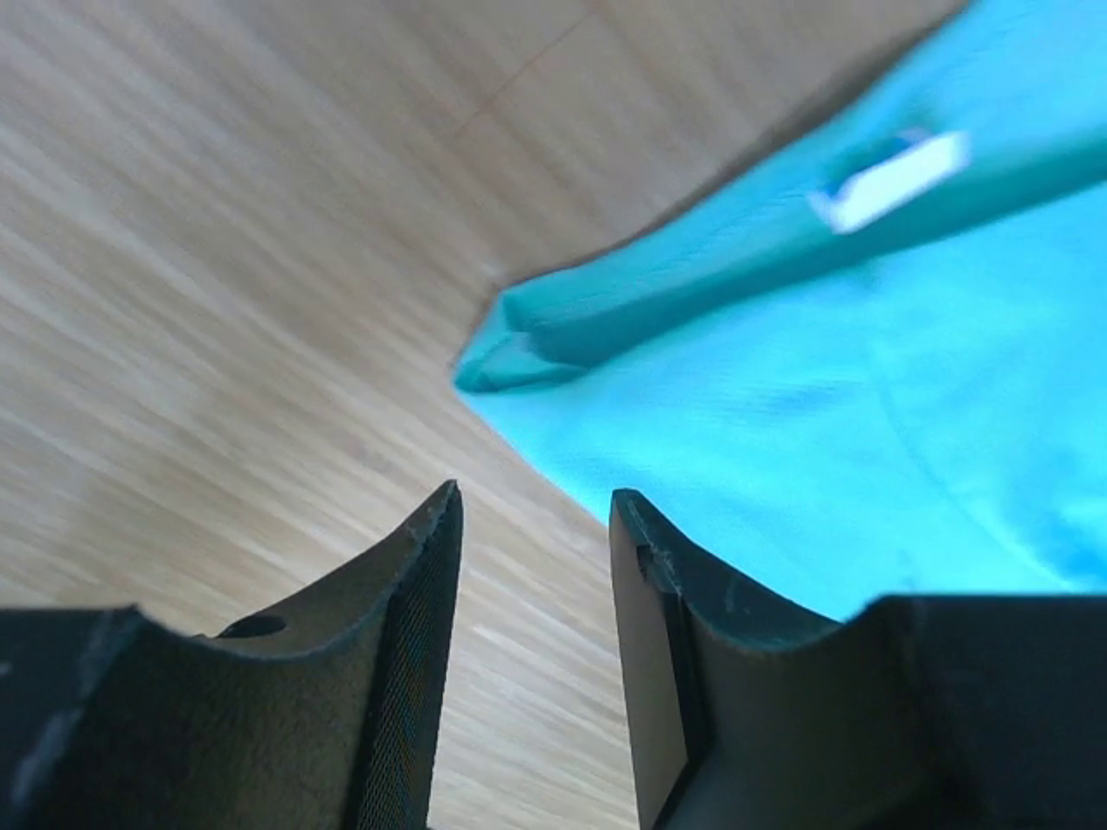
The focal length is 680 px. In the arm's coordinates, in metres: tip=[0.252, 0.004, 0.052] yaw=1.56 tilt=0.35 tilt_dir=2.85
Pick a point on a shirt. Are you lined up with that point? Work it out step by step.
Shirt: at (519, 338)
Where the gripper would land: (526, 414)
Error right in the picture ≈ -0.001 m
Error up in the picture ≈ 0.022 m
Picture right, in the arm's axes = (cos(yaw), sin(yaw)) = (cos(1.56), sin(1.56)) = (0.011, 1.000)
Picture up, in the arm's axes = (-sin(yaw), cos(yaw)) = (-1.000, 0.011)
Move = error right * picture right + error up * picture up = -0.001 * (0.011, 1.000) + 0.022 * (-1.000, 0.011) = (-0.022, -0.001) m
New position = tip + move = (0.252, 0.004) + (-0.022, -0.001) = (0.230, 0.003) m
Length of the move = sqrt((-0.022)^2 + (-0.001)^2) = 0.022 m
Lined up (within 0.02 m)? 0.022 >= 0.02, so no
